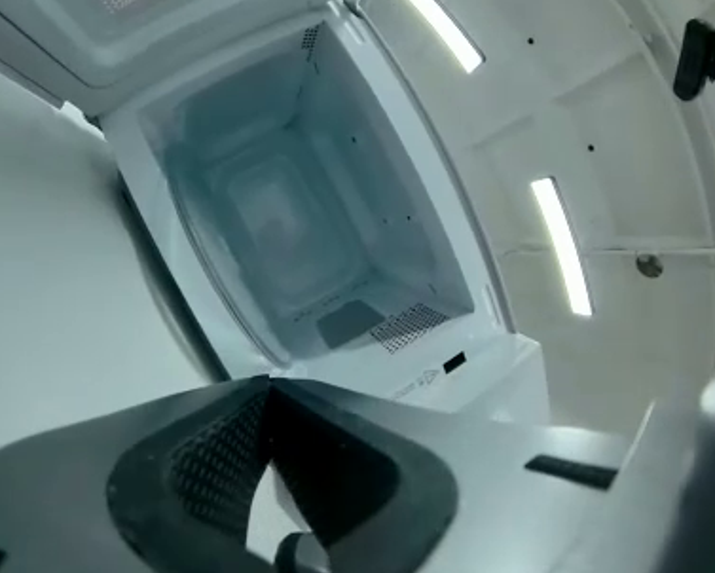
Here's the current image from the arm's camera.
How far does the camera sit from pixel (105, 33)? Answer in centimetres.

Roughly 7.7 centimetres.

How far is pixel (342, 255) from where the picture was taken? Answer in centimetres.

Roughly 48.3 centimetres.

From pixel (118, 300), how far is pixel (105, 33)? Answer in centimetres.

Roughly 16.2 centimetres.

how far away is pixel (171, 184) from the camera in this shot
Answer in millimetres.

Roughly 169 millimetres.

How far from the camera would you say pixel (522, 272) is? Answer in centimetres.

Roughly 287.5 centimetres.

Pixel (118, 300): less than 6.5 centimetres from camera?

No.

